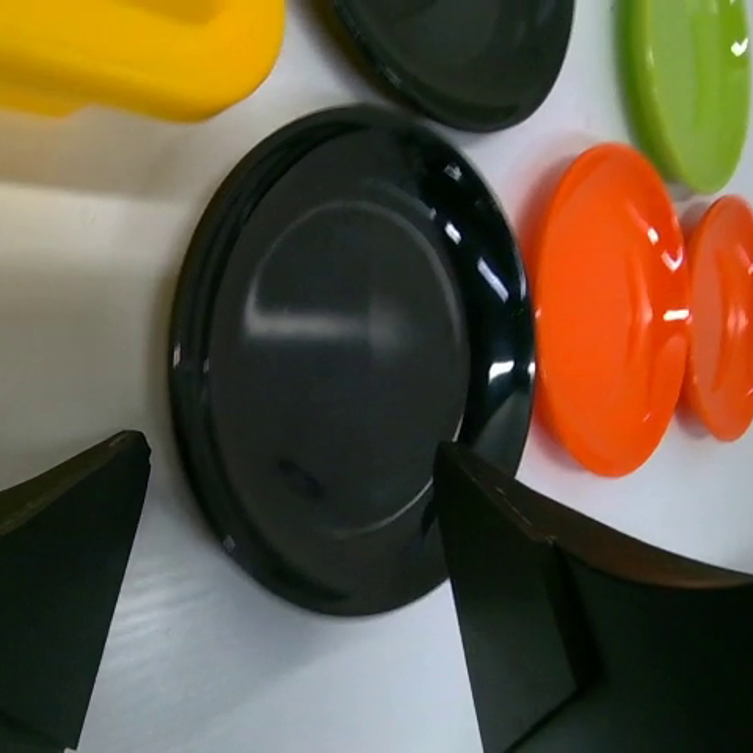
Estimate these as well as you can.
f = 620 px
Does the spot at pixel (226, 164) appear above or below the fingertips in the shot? Above
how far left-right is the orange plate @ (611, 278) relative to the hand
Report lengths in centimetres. 15 cm right
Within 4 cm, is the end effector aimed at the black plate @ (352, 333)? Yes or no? Yes
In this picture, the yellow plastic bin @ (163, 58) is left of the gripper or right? Left
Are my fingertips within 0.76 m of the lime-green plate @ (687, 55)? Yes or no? Yes
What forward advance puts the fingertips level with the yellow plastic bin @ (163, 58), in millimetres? 13 mm
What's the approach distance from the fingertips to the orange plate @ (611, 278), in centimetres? 15 cm
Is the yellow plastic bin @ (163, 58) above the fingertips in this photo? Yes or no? Yes
